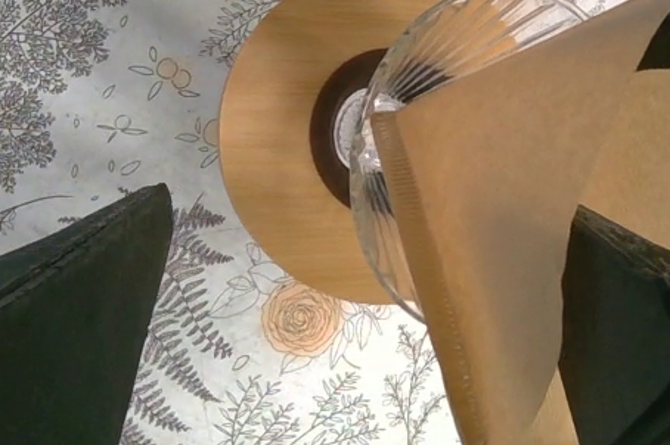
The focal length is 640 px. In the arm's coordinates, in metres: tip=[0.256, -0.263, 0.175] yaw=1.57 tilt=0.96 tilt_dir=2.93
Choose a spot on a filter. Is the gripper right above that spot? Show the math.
Filter: pixel (529, 198)
Where the gripper would land: (295, 197)
Offset right in the picture ≈ 0.028 m
Offset up in the picture ≈ 0.004 m
Picture right, in the arm's axes = (cos(yaw), sin(yaw)) = (cos(1.57), sin(1.57)) = (0.001, 1.000)
Picture up, in the arm's axes = (-sin(yaw), cos(yaw)) = (-1.000, 0.001)
Move = offset right × picture right + offset up × picture up = 0.028 × (0.001, 1.000) + 0.004 × (-1.000, 0.001) = (-0.004, 0.028) m
Goal = tip + move = (0.256, -0.263) + (-0.004, 0.028) = (0.252, -0.235) m
Distance to move = √((-0.004)² + 0.028²) = 0.028 m
Lined up (within 0.02 m)? 0.028 ≥ 0.02, so no
